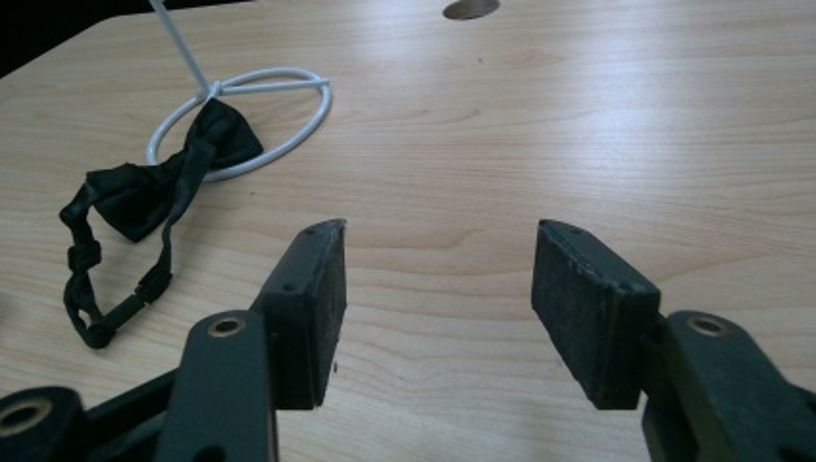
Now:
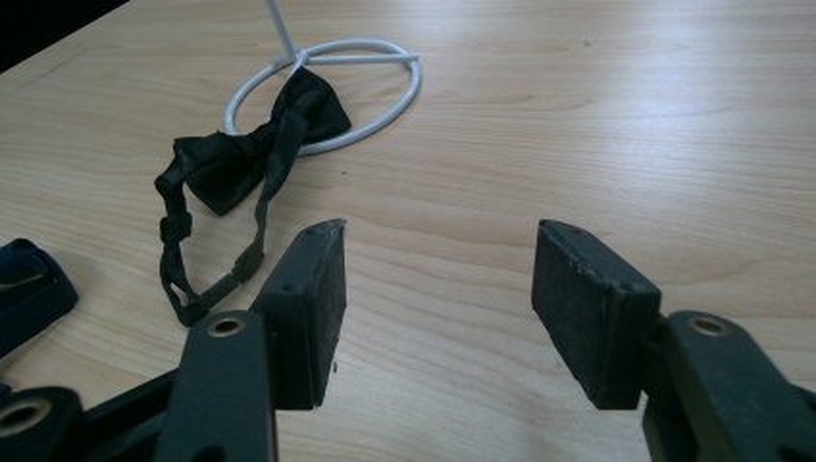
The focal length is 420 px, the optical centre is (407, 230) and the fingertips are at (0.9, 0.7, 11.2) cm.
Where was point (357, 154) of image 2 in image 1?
[266, 176]
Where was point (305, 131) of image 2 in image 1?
[212, 157]
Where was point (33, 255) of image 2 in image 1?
out of view
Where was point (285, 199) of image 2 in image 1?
[196, 222]
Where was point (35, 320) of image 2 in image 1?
out of view
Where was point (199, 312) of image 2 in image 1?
[105, 333]
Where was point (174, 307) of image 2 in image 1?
[78, 330]
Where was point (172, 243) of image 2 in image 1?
[80, 271]
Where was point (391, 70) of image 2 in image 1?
[304, 95]
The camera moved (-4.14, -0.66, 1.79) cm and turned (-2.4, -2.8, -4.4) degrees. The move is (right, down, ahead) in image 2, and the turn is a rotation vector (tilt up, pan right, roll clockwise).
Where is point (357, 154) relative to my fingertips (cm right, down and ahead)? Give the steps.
Same point in image 1: (266, 176)
Lens distortion: small
Corrected for the turn = (266, 176) rotated by (2.4, 2.8, 4.4) degrees = (293, 149)
Disparity in x = 293 - 357 = -64 px
Pixels from centre = 293 - 407 = -114 px
Depth = (focal length · move right - pixels from centre · move ahead) / disparity = (420 · (-4.14) - (-114) · 1.79) / (-64) = (-1738.8 - (-204.06)) / (-64) = -1534.74 / (-64) = 24.0 cm
Right of the camera = (x - centre x) · depth / focal length = (357 - 407) · 24.0 / 420 = -2.9 cm
Down from the camera = (y - centre y) · depth / focal length = (154 - 230) · 24.0 / 420 = -4.3 cm
Offset = (right, down, depth) - fingertips = (-2.9, -4.3, 24.0) - (0.9, 0.7, 11.2) = (-3.8, -5.0, 12.8) cm
Between the fingers? no
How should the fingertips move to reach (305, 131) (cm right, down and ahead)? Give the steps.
Same point in image 1: (212, 157)
Lens distortion: small
Corrected for the turn = (212, 157) rotated by (2.4, 2.8, 4.4) degrees = (242, 127)
Disparity in x = 242 - 305 = -63 px
Pixels from centre = 242 - 407 = -165 px
Depth = (focal length · move right - pixels from centre · move ahead) / disparity = (420 · (-4.14) - (-165) · 1.79) / (-63) = (-1738.8 - (-295.35)) / (-63) = -1443.45 / (-63) = 22.9 cm
Right of the camera = (x - centre x) · depth / focal length = (305 - 407) · 22.9 / 420 = -5.6 cm
Down from the camera = (y - centre y) · depth / focal length = (131 - 230) · 22.9 / 420 = -5.4 cm
Offset = (right, down, depth) - fingertips = (-5.6, -5.4, 22.9) - (0.9, 0.7, 11.2) = (-6.5, -6.1, 11.7) cm
Between the fingers? no
